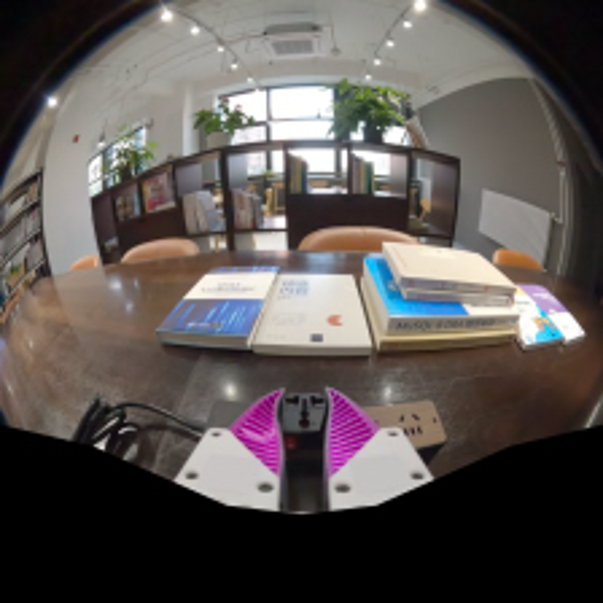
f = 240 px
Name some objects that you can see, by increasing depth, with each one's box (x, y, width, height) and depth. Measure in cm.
brown power strip: [363, 401, 84, 49], 17.3 cm
blue and white book: [363, 253, 157, 81], 29.2 cm
white book: [401, 288, 113, 19], 29.9 cm
white book: [382, 242, 132, 54], 32.8 cm
blue and white book: [156, 267, 124, 83], 36.0 cm
white book: [253, 275, 118, 80], 36.4 cm
brown leather chair: [299, 226, 121, 27], 72.3 cm
brown leather chair: [121, 237, 78, 27], 77.7 cm
green potted plant: [194, 97, 62, 51], 133.4 cm
dark wooden bookshelf: [92, 140, 368, 124], 484.3 cm

